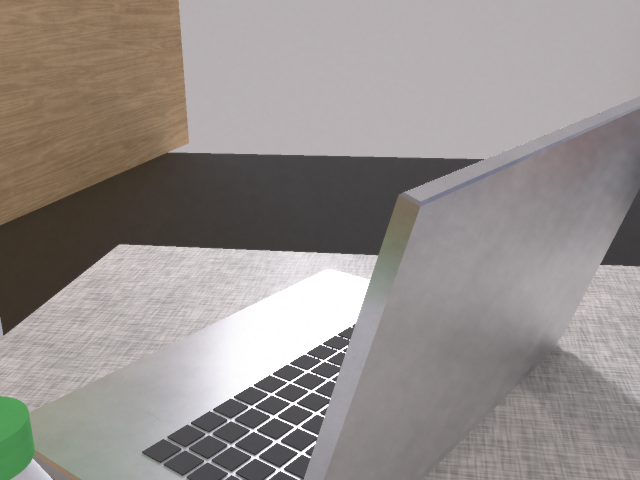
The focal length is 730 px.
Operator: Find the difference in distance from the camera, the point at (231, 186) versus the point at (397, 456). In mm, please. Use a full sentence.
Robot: The additional distance from the camera to the point at (231, 186), beyond the point at (397, 456), is 3744 mm.
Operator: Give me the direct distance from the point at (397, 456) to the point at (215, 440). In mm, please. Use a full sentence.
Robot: The actual distance between the point at (397, 456) and the point at (215, 440) is close to 133 mm.
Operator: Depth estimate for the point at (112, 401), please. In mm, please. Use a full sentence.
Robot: The camera depth at the point at (112, 401) is 480 mm.
